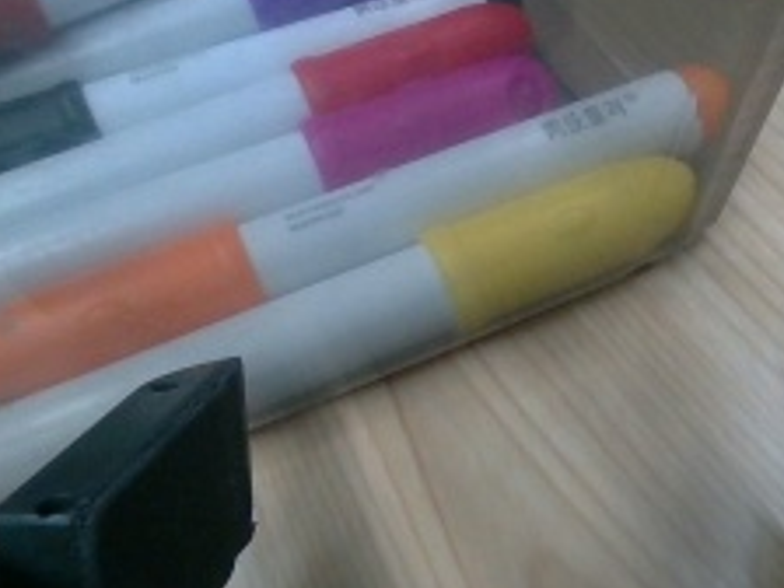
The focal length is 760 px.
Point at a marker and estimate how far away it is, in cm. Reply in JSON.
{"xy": [113, 309], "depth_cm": 10.6}
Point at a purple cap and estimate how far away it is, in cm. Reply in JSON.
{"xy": [365, 138], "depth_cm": 13.6}
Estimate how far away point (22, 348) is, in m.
0.105
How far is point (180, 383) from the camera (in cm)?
8.5
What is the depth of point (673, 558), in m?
0.110
